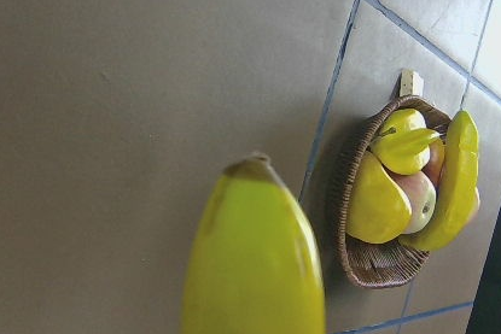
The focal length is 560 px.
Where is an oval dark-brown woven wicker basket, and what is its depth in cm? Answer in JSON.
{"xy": [389, 264], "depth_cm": 68.4}
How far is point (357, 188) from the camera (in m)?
0.581
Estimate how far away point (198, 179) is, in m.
0.463
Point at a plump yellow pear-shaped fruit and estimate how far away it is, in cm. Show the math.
Location: (380, 207)
Edges: (370, 242), (389, 177)
Size in the image = sqrt((389 - 370)**2 + (242 - 177)**2) = 68 px
Physical size ~ 7.1 cm
Distance = focal length * physical size / size in the image = 560 * 7.1 / 68 = 58.5 cm
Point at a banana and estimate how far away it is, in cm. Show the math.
Location: (254, 304)
Edges: (188, 264), (319, 264)
Size in the image = 319 - 188 = 131 px
Physical size ~ 3.1 cm
Distance = focal length * physical size / size in the image = 560 * 3.1 / 131 = 13.3 cm
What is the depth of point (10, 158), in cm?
33.5
